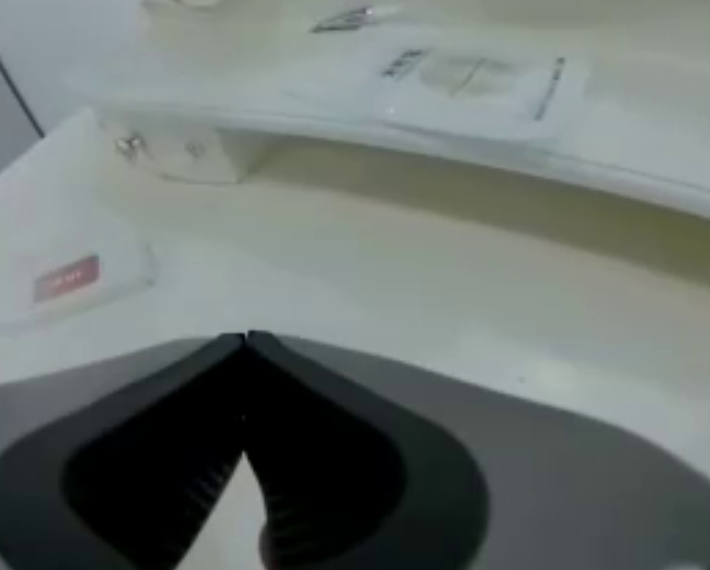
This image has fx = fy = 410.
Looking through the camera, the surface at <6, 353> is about 238 millimeters away.
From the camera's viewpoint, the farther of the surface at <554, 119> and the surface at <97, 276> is the surface at <97, 276>.
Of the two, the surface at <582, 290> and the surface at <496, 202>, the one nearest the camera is the surface at <582, 290>.
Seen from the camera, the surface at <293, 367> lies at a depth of 101 millimeters.
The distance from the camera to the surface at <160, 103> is 235 millimeters.
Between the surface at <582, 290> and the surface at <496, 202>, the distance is 80 millimeters.
